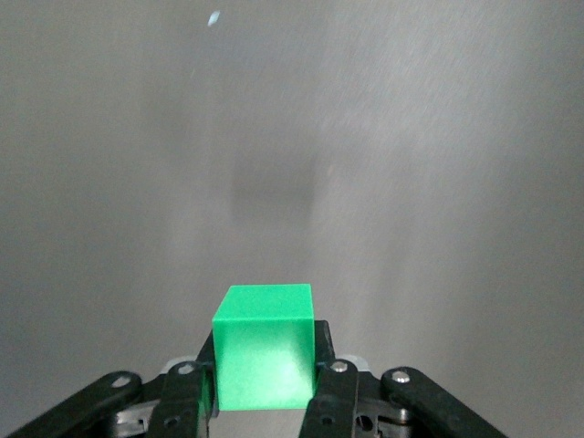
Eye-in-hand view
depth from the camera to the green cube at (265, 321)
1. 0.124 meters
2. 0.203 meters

1. 0.124 meters

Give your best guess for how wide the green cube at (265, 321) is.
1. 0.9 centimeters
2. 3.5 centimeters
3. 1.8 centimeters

2. 3.5 centimeters

